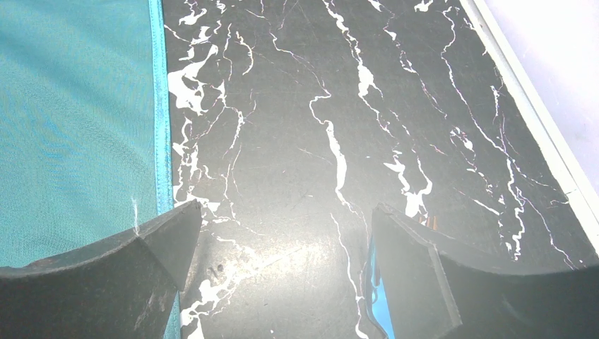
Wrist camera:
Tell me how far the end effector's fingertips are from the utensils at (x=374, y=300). 71 millimetres.
